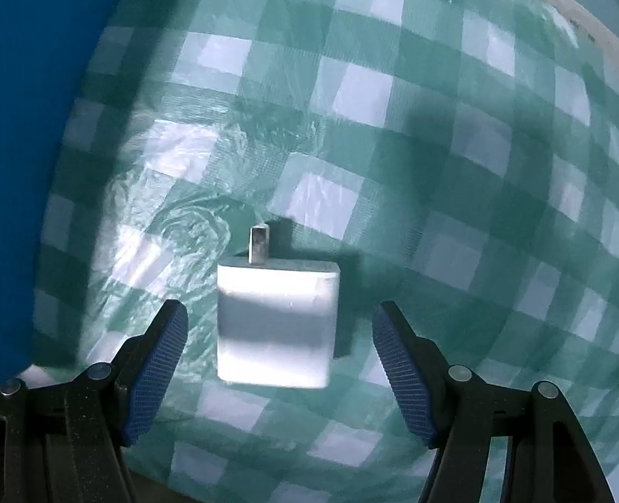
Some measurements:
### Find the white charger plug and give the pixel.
column 275, row 320

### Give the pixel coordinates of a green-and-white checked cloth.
column 400, row 91

